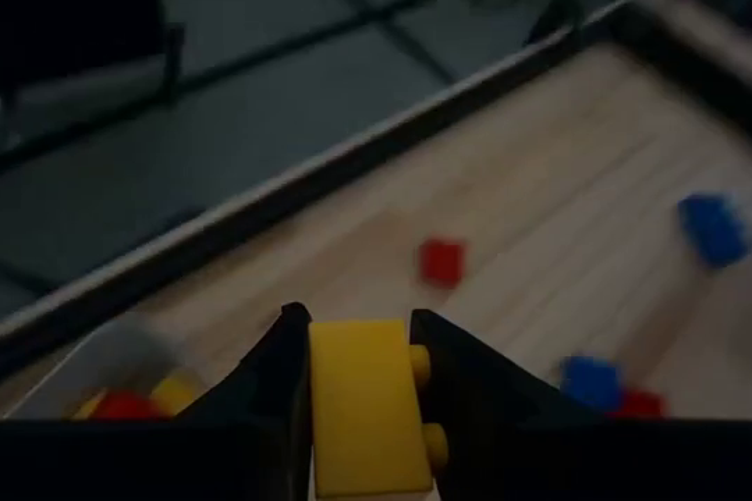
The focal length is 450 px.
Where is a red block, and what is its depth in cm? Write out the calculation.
Location: (442, 252)
Opposite edges: (439, 285), (442, 240)
Apparent span = √((442 − 439)² + (285 − 240)²) = 45 px
Physical span ≈ 3.7 cm
Distance from the camera = focal length × physical span / apparent span = 450 × 3.7 / 45 = 37.0 cm
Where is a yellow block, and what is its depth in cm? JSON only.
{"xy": [371, 454], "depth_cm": 7.8}
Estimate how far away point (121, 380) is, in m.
0.260
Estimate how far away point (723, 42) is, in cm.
58.4
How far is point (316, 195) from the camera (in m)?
0.388
